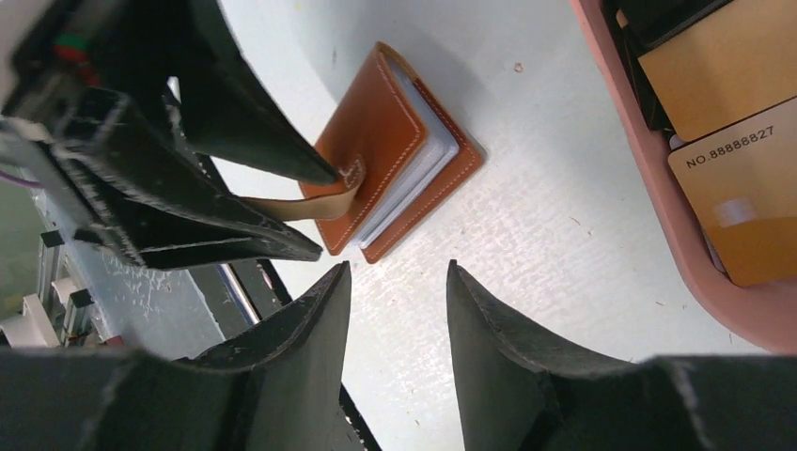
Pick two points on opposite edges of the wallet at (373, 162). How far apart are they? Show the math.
Actual size ≈ 7.6 cm
Edges: (332, 117), (424, 217)
Size in the image = √((424 - 332)² + (217 - 117)²) = 136 px
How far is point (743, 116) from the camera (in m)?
0.131
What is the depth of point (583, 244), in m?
0.185
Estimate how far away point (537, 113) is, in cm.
18.3
